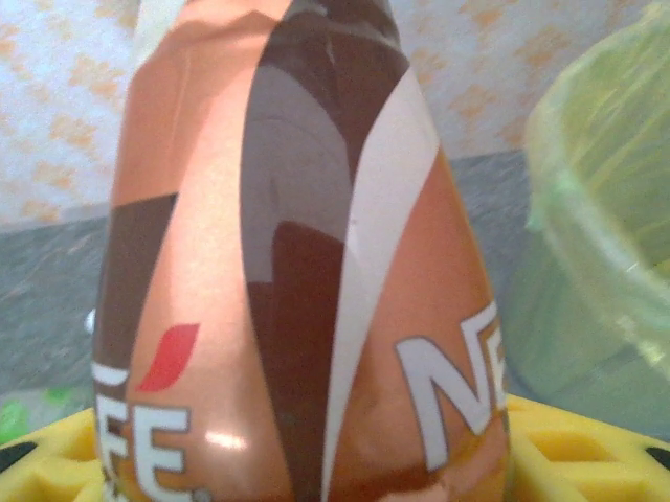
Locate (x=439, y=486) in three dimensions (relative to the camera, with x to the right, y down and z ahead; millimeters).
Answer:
(13, 31, 53)

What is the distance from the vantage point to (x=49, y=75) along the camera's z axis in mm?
438

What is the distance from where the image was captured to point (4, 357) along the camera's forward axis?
0.531m

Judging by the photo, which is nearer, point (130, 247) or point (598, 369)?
point (130, 247)

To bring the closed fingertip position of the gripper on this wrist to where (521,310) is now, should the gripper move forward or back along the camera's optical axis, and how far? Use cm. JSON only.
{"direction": "forward", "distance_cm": 27.4}

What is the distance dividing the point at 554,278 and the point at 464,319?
10.37 inches

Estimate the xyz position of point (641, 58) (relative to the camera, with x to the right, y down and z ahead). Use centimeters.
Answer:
(21.3, -13.4, 28.6)

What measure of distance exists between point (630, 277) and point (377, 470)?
19.9 cm

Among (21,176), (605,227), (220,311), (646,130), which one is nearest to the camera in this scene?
(220,311)

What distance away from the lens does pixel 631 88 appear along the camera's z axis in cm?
30.4

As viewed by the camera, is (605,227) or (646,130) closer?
(605,227)

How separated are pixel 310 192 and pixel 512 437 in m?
0.051

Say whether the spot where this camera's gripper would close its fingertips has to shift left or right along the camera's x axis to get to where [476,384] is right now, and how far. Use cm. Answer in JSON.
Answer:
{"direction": "right", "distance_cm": 1.8}

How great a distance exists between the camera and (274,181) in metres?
0.048

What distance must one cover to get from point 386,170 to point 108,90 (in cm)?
51.6

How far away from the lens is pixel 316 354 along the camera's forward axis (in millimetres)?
47

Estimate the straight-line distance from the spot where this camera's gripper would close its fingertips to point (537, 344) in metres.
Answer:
0.323

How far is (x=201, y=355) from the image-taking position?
4.5cm

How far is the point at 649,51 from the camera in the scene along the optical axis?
284mm

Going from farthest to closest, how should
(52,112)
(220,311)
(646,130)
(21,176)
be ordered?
(21,176) > (52,112) > (646,130) > (220,311)

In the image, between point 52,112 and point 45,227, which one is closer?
point 52,112

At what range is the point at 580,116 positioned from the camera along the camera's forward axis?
29.8cm

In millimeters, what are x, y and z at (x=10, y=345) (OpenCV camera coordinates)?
(-436, 130, 539)

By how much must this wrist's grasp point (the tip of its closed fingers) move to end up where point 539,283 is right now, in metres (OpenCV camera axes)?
(0.153, -0.007, 0.219)

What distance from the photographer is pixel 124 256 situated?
1.98 inches

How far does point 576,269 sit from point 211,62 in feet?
0.740

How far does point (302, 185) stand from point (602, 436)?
0.197 feet
